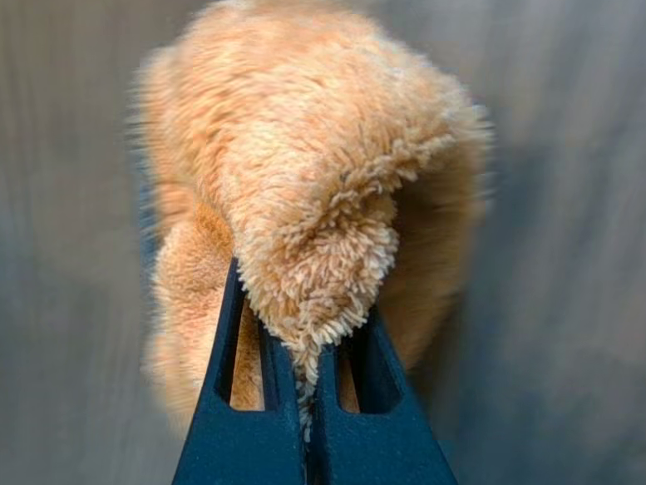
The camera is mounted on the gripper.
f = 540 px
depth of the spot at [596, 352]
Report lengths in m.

0.146 meters.

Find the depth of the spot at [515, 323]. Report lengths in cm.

15.5 centimeters.

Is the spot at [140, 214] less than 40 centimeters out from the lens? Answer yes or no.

Yes.

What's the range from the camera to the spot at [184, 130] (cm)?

11.4 centimeters.

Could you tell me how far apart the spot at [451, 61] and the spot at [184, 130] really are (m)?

0.067 meters.

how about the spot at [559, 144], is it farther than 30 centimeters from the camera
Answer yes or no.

No.

